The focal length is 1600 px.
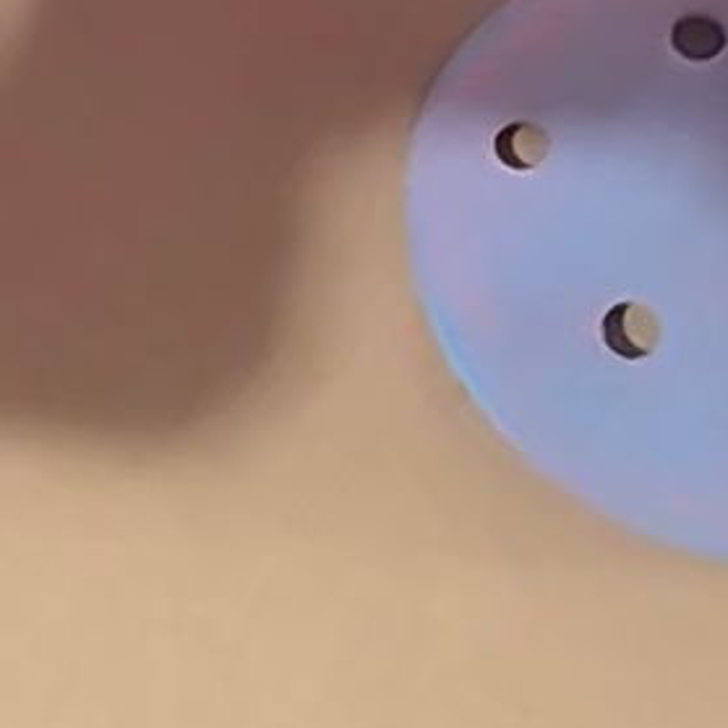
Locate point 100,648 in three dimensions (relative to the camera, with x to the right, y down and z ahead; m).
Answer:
(-0.043, 0.046, 0.265)

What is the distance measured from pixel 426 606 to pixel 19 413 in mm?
76

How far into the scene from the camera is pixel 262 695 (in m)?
0.262

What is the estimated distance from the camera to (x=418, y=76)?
287mm

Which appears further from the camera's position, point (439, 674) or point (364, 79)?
point (364, 79)

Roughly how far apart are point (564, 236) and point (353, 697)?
85 mm

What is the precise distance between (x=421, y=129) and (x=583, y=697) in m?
0.101

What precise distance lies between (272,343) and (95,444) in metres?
0.034

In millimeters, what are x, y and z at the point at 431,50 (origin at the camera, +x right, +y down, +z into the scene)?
(12, -57, 288)

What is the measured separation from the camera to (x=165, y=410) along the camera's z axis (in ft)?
0.892

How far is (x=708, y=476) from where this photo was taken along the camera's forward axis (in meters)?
0.263

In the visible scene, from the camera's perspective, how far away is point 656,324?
0.877ft

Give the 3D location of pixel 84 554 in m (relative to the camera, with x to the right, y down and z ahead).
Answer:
(-0.046, 0.031, 0.267)

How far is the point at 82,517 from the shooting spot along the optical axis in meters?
0.268

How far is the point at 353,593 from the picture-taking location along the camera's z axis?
261 millimetres

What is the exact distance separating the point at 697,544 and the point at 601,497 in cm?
1.7

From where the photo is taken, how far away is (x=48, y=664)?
0.869 ft

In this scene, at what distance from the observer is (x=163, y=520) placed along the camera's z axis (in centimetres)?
26.7
